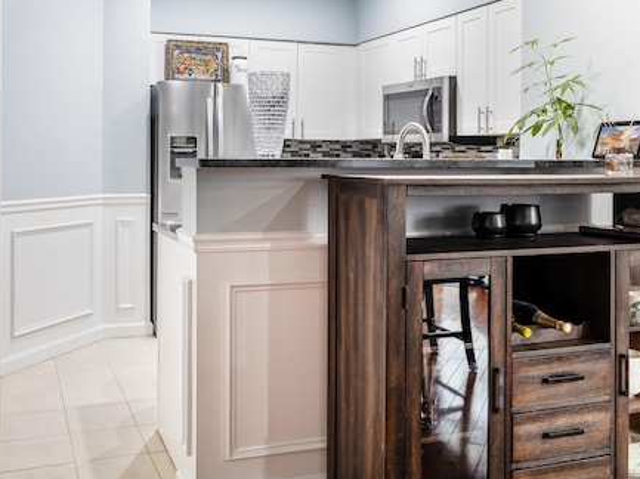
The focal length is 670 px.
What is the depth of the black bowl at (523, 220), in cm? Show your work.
Opposite edges: (499, 212), (541, 212)
Physical size ≈ 14.3 cm
Apparent size = 541 - 499 = 42 px
Depth = focal length × physical size / apparent size = 670 × 14.3 / 42 = 228.1 cm
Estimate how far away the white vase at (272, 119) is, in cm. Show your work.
Opposite edges: (269, 70), (269, 158)
Physical size ≈ 31.2 cm
Apparent size = 158 - 70 = 88 px
Depth = focal length × physical size / apparent size = 670 × 31.2 / 88 = 237.5 cm
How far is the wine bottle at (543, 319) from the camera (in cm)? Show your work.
Opposite edges: (512, 310), (573, 326)
Physical size ≈ 21.0 cm
Apparent size = √((573 - 512)² + (326 - 310)²) = 63 px
Depth = focal length × physical size / apparent size = 670 × 21.0 / 63 = 223.3 cm
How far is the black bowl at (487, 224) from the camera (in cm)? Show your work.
Opposite edges: (471, 224), (506, 224)
Physical size ≈ 12.2 cm
Apparent size = 506 - 471 = 35 px
Depth = focal length × physical size / apparent size = 670 × 12.2 / 35 = 233.5 cm
